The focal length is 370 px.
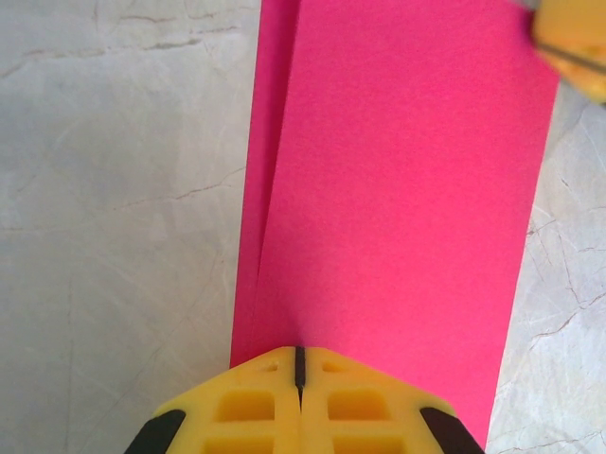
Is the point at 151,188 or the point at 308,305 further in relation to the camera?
the point at 308,305

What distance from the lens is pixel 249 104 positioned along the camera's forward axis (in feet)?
0.250

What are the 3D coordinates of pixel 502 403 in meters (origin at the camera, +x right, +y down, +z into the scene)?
(0.079, 0.068, 0.143)

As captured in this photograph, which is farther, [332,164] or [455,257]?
[455,257]

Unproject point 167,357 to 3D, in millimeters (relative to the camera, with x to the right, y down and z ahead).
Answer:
(-28, 28, 79)

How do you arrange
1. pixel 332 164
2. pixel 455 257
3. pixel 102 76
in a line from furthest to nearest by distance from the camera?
1. pixel 455 257
2. pixel 332 164
3. pixel 102 76

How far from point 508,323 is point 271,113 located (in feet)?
0.377

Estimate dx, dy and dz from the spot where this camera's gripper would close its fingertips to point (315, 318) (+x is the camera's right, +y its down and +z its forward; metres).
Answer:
(0.004, -0.013, 0.000)

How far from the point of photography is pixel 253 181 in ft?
0.261

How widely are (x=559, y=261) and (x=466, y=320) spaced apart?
0.177 feet

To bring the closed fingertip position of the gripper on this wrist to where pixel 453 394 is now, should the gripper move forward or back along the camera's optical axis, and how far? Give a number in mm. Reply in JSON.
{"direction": "forward", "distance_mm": 31}

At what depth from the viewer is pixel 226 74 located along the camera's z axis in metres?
0.073

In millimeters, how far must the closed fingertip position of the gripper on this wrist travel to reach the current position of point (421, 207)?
53

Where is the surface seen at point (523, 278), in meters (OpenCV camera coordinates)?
(0.081, 0.018, 0.133)

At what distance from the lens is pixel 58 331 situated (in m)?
0.068

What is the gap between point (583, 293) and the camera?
0.155 m

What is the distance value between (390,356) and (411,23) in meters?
0.088

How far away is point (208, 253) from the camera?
0.258 feet

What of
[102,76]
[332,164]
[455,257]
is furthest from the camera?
[455,257]

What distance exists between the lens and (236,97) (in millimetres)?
75

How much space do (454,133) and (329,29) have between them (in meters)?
0.045

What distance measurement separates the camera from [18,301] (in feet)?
0.212

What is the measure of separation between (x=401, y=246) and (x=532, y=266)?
0.222 feet

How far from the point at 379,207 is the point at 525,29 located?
6.8 cm

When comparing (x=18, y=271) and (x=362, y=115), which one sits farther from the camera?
(x=362, y=115)

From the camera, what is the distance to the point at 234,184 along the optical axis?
78mm

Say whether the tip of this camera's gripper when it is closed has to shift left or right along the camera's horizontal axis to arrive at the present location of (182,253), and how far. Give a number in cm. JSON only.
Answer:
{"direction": "left", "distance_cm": 2.4}
